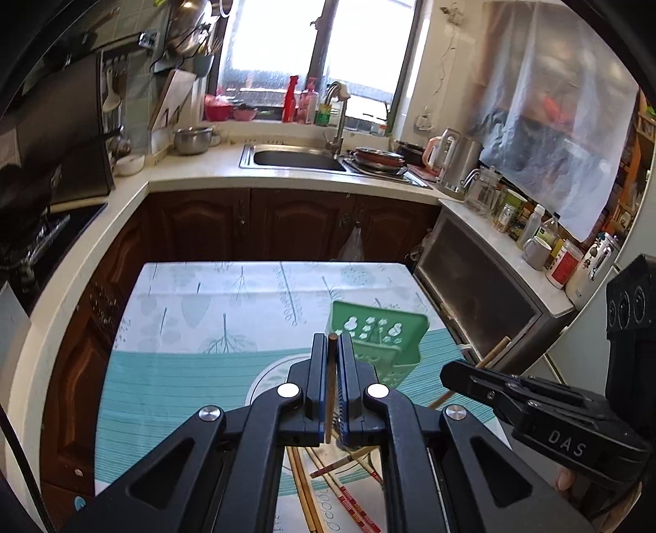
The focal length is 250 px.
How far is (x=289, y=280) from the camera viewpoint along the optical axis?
0.523 meters

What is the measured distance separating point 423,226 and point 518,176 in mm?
513

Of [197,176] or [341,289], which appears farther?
[197,176]

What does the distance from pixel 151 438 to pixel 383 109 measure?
1635mm

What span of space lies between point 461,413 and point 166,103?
1.051 metres

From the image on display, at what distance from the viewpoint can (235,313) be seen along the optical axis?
16.78 inches

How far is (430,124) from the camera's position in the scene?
1184mm

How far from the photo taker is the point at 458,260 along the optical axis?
852mm

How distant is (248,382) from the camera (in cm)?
33.4

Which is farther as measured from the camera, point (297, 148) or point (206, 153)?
point (297, 148)

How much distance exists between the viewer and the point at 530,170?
2.378 ft

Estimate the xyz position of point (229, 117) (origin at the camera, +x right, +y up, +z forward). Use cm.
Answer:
(-48.2, 80.3, 100.9)

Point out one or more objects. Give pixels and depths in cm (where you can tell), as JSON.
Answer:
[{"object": "dark brown chopstick", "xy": [330, 381]}, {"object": "green perforated utensil holder", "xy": [379, 334], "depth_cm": 32.7}, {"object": "sink", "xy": [295, 158], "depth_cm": 97.2}, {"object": "teal leaf-print tablecloth", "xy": [176, 369], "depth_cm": 31.7}]

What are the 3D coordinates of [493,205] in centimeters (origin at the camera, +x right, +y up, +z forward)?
(69.7, 30.4, 85.7)

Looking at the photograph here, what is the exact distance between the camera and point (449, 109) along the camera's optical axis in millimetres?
1102

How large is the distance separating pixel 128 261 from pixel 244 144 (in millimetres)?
811

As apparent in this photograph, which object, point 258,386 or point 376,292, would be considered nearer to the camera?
point 258,386

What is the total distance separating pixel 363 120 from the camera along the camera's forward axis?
120.6 cm
